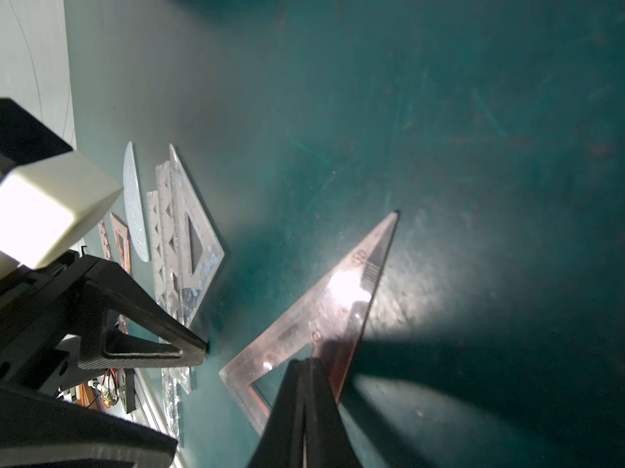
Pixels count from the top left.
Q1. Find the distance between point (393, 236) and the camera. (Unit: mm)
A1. ~78mm

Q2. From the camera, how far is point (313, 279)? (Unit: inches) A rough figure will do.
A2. ~4in

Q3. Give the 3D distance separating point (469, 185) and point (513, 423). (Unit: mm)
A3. ~52mm

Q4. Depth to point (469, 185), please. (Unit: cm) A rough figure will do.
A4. ~7cm

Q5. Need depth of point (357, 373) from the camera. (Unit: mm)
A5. ~91mm

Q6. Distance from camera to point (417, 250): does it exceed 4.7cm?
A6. yes

